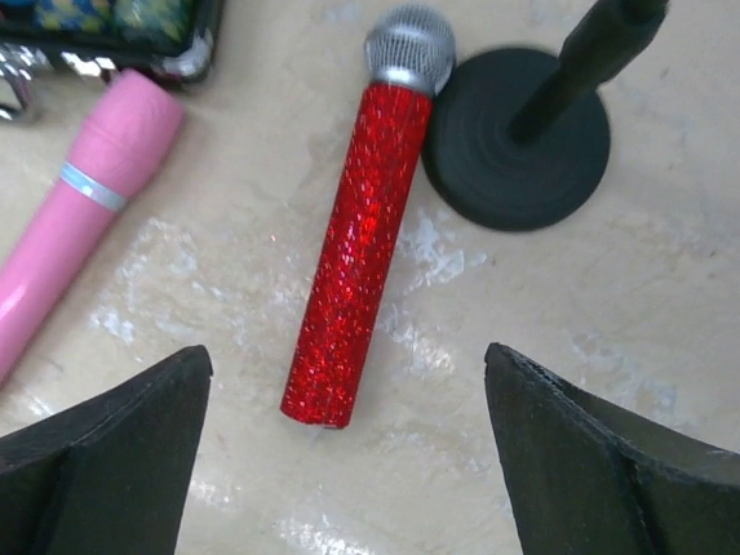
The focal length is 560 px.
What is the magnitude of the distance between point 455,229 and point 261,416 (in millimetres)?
157

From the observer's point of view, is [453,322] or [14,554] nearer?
[14,554]

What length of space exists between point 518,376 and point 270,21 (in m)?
0.29

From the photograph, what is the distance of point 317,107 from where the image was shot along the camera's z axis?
13.20 inches

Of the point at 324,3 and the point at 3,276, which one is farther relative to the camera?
the point at 324,3

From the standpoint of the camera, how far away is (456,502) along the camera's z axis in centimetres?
32.3

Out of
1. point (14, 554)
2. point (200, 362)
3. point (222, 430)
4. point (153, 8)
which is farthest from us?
point (222, 430)

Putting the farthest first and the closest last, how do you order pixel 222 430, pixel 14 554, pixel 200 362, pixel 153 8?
1. pixel 222 430
2. pixel 153 8
3. pixel 200 362
4. pixel 14 554

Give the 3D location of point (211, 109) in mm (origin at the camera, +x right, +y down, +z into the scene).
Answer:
(-95, -100, 332)

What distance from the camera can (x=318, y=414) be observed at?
288 mm

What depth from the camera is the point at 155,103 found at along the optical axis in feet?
0.96

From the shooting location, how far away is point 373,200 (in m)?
0.29

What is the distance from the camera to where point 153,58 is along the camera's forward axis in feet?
0.96

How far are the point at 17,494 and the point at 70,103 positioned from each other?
0.33m

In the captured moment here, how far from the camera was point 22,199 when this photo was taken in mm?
324

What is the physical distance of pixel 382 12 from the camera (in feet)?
1.12

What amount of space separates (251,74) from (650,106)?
0.24m

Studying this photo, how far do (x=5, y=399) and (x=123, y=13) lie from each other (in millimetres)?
227

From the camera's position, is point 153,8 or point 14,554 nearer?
point 14,554

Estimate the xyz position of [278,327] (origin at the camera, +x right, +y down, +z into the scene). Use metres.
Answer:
(-0.054, 0.029, 0.325)

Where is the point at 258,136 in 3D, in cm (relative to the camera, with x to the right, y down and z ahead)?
(-6.6, -8.4, 33.3)

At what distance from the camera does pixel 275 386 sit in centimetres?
32.3

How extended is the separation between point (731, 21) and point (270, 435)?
0.37 metres
